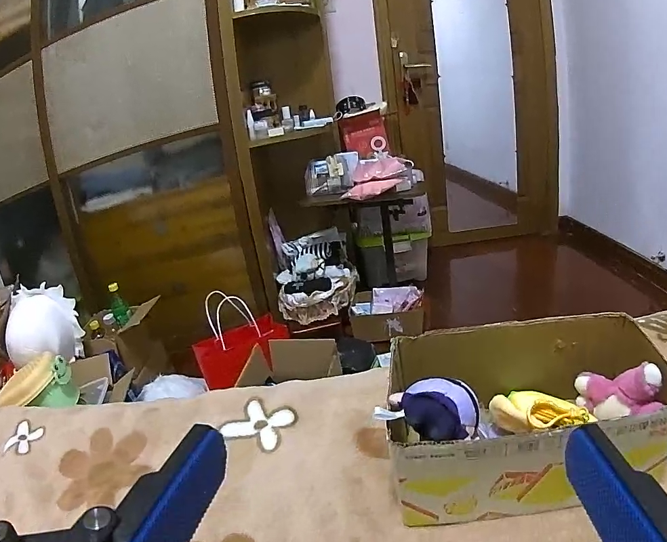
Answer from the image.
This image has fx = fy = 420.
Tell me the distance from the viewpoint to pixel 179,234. Roughly 143.4 centimetres.
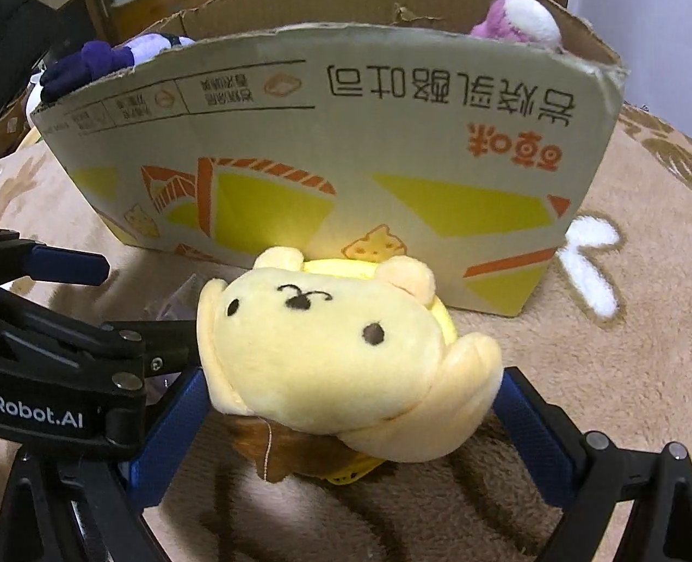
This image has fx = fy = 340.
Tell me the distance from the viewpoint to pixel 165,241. Roughly 16.2 centimetres.
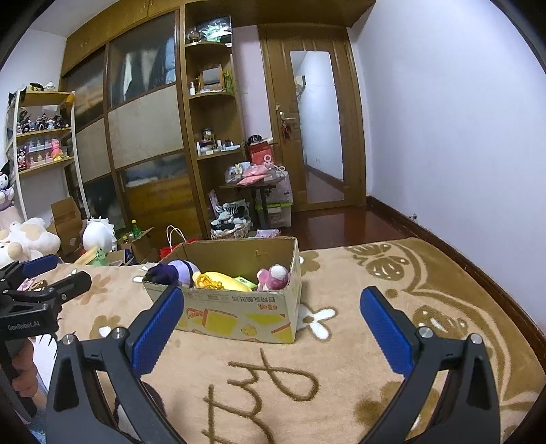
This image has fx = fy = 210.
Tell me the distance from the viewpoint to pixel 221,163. Roughly 152.6 centimetres.
